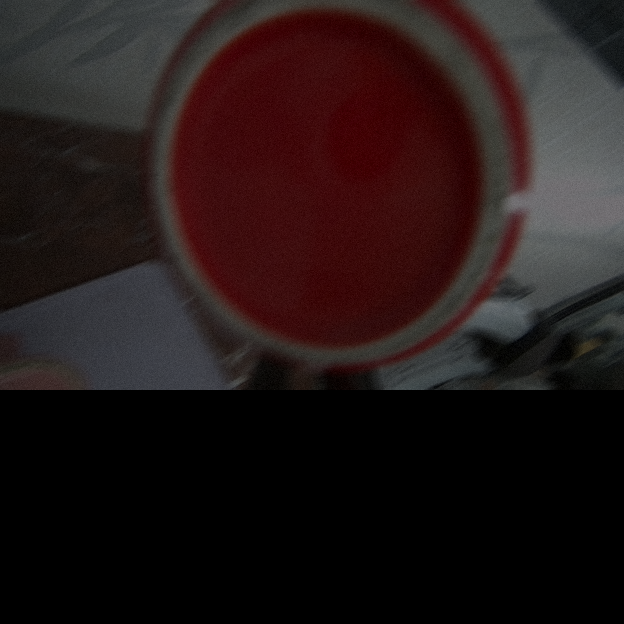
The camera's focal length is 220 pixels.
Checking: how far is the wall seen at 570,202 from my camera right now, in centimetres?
Its depth is about 57.5 centimeters.

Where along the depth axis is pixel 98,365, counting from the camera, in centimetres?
About 26.7 centimeters.

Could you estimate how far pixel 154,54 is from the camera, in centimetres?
Looks like 46.5 centimeters.

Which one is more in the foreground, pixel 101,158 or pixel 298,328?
Pixel 298,328 is closer.

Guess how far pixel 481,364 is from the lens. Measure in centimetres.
Somewhere near 36.3 centimeters.

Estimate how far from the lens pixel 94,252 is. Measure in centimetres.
Around 33.1 centimeters.

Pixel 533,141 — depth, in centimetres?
About 58.9 centimeters from the camera.

